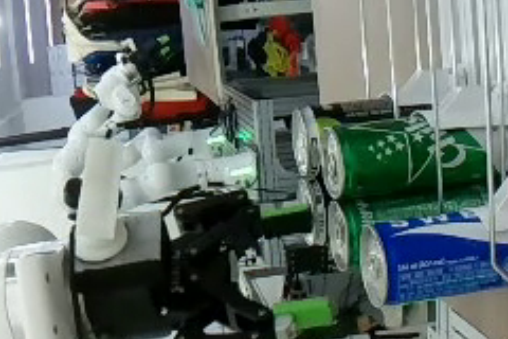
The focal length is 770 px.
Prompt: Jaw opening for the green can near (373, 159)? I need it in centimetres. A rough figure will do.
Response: Approximately 5 centimetres

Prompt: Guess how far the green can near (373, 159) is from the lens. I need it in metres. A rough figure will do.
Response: Approximately 0.51 metres

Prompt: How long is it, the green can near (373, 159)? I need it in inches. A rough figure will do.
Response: Approximately 5 inches

